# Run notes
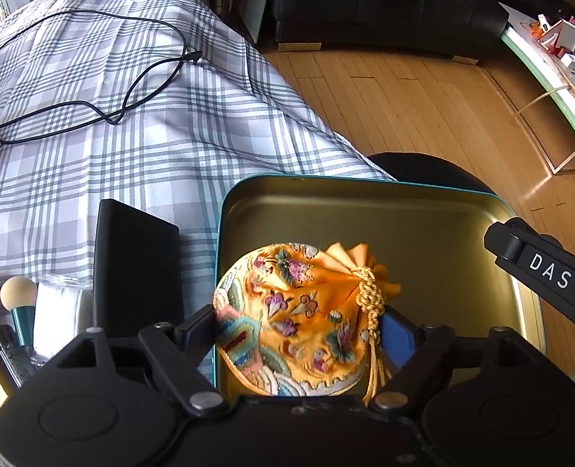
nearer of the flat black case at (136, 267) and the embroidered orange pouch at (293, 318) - the embroidered orange pouch
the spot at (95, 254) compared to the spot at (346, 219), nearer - the spot at (95, 254)
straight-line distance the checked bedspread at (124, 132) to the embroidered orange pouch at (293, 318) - 0.28 m
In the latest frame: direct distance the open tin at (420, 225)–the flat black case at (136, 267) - 0.25 m
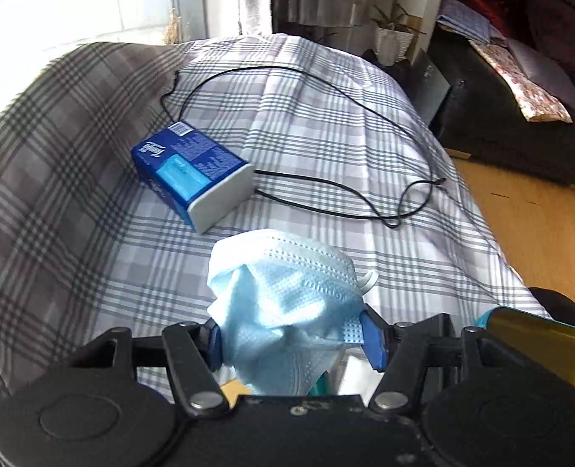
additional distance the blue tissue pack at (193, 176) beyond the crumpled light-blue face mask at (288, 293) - 0.24 m
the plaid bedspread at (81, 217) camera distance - 0.33 m
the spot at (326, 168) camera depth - 0.45 m
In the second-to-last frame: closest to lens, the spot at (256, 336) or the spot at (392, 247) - the spot at (256, 336)
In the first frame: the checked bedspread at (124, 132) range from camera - 0.29 m
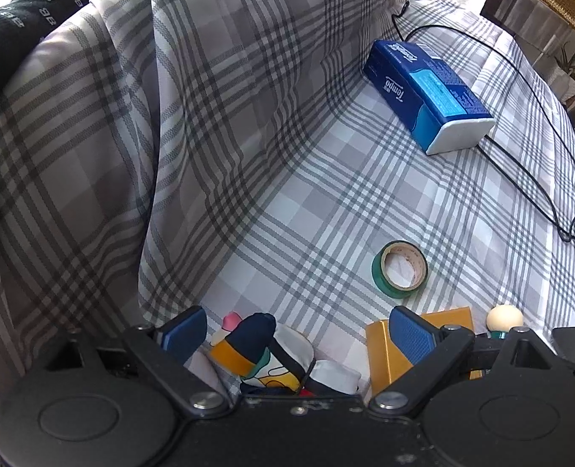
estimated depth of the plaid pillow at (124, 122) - 0.16 m
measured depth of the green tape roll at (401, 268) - 0.27 m
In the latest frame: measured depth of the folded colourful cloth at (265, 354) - 0.19 m
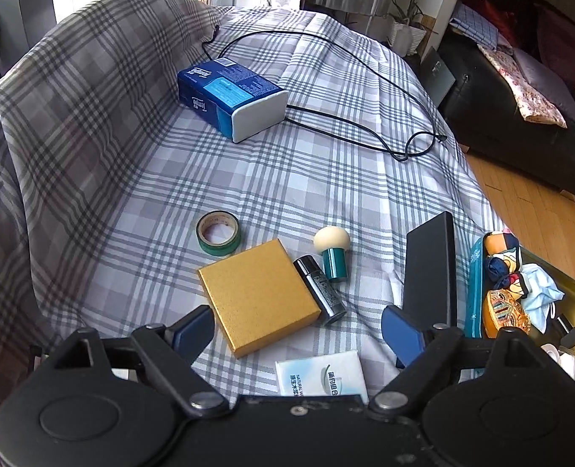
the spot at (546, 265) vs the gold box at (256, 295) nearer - the gold box at (256, 295)
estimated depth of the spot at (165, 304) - 0.29 m
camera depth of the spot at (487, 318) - 0.30 m
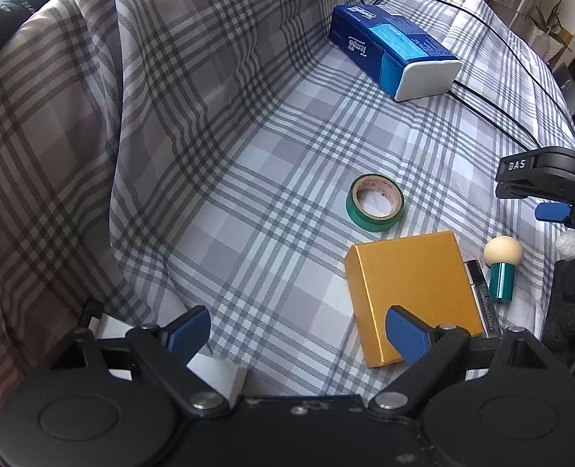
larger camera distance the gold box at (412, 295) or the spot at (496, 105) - the spot at (496, 105)
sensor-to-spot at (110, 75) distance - 0.16 m
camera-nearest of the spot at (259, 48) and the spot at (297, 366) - the spot at (297, 366)
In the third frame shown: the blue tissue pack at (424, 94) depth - 0.30 m
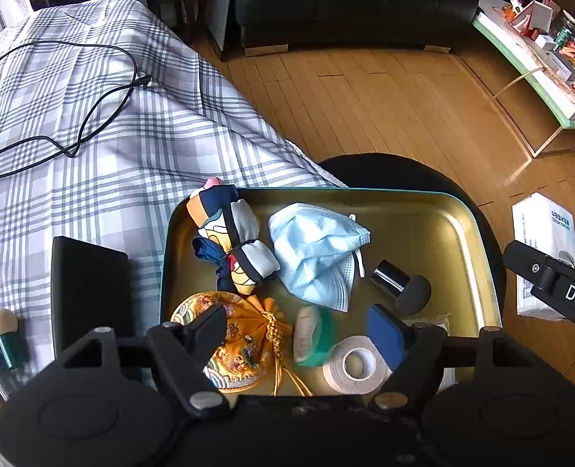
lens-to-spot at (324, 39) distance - 0.97 m
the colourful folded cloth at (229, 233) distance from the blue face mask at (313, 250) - 0.07 m
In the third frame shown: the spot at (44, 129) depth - 0.12 m
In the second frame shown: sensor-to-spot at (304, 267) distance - 0.12 m
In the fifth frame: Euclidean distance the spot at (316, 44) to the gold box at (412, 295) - 0.34 m
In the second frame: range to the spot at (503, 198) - 0.98 m
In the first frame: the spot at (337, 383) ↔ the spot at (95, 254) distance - 0.16 m
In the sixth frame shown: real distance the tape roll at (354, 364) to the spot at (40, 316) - 0.29 m
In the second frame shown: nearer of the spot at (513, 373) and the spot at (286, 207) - the spot at (513, 373)
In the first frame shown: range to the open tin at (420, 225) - 0.29 m
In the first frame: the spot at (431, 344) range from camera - 0.08 m
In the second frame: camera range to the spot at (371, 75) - 0.64 m
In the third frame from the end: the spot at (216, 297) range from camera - 0.27 m
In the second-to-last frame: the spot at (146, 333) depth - 0.09 m
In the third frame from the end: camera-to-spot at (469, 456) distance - 0.04 m
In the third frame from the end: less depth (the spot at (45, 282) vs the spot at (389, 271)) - the spot at (45, 282)
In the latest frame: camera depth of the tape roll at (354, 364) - 0.23 m
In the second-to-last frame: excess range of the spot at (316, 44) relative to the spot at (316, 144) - 0.07 m
